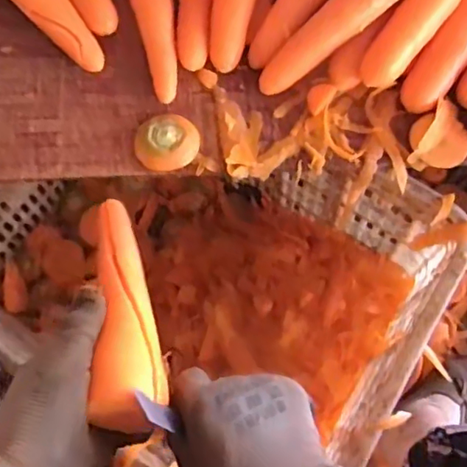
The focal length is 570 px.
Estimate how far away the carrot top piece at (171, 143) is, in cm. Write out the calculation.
Edge pixels: (133, 143), (201, 143)
True span: about 5.9 cm
Span in pixels = 201 - 133 = 68 px
Depth = focal length * true span / span in pixels = 570 * 5.9 / 68 = 49.5 cm
